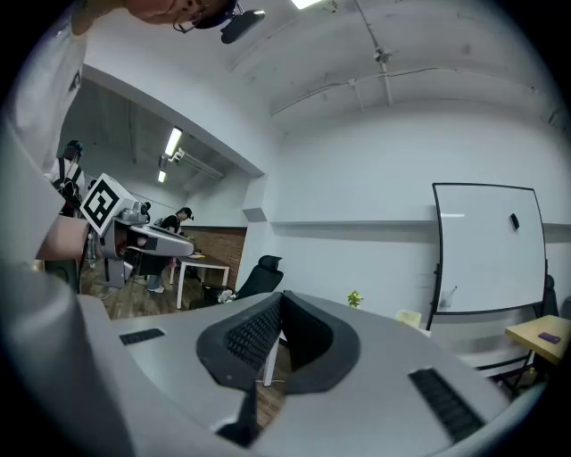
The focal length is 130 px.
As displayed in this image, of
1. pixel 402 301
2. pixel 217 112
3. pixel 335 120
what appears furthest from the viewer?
pixel 335 120

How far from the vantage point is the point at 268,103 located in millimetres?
1862

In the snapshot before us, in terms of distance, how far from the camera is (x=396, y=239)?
1.003 metres

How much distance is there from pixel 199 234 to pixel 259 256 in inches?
109.37

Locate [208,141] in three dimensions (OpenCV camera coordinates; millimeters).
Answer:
(-934, -1020, 1324)

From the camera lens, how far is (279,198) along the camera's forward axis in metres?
1.763

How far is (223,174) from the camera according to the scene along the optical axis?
3.248 m

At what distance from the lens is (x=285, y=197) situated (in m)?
1.715

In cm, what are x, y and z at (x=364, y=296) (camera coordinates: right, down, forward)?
(70.5, 63.4, 103.5)

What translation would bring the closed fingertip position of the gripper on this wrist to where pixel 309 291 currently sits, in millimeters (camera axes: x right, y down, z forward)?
(252, 642, 1241)

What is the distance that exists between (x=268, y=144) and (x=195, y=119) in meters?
1.099

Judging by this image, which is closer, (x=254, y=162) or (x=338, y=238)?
(x=338, y=238)

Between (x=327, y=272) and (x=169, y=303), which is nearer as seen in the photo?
(x=327, y=272)

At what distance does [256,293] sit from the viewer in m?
1.257

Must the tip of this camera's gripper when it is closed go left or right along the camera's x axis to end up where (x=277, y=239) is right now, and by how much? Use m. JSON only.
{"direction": "left", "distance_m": 0.103}

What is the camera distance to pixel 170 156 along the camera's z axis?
2861mm

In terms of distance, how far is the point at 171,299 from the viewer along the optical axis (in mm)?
1723

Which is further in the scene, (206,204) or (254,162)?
(206,204)

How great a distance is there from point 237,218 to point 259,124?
5.152 ft

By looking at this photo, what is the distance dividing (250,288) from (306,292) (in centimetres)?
60.7

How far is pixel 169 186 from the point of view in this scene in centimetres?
418.9

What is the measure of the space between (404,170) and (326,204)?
84.2cm

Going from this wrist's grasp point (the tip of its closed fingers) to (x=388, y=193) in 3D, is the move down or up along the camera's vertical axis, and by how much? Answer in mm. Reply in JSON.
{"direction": "up", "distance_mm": 349}

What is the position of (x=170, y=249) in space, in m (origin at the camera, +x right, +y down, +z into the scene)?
(-0.161, 0.032, 0.153)

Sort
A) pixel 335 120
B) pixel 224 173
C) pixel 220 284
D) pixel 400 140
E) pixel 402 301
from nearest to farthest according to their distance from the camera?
1. pixel 402 301
2. pixel 400 140
3. pixel 335 120
4. pixel 220 284
5. pixel 224 173

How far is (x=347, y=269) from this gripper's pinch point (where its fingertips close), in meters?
1.288

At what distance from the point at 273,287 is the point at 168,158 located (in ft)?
14.868
